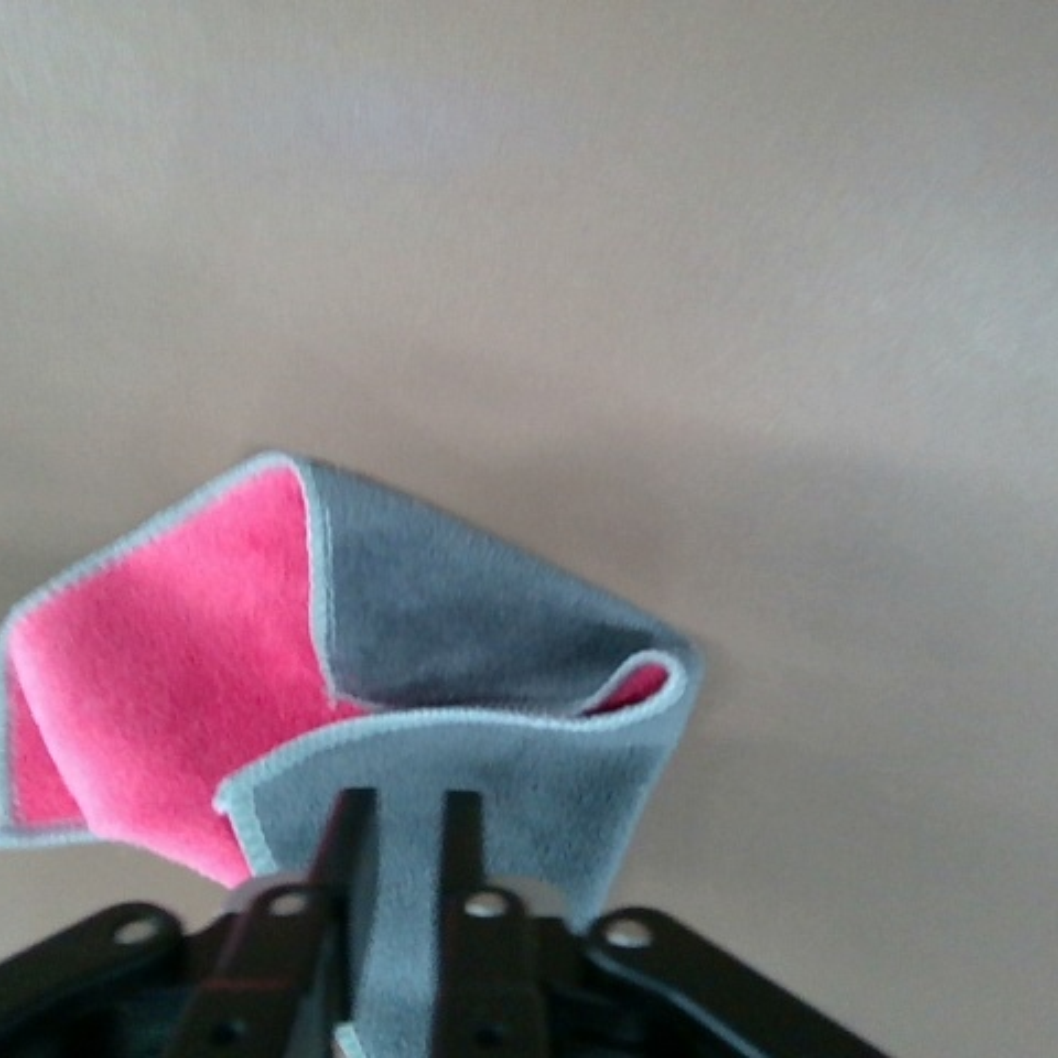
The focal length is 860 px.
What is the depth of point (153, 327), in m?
0.213
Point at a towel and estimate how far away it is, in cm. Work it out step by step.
Position in the image: (298, 638)
Opposite edges: (26, 597), (606, 887)
Size in pixels = sqrt((606 - 26)^2 + (887 - 597)^2) = 648 px
Actual size: about 17.5 cm
Distance = focal length * actual size / size in pixels = 860 * 17.5 / 648 = 23.2 cm
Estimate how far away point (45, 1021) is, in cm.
9.4
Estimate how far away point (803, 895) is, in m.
0.256
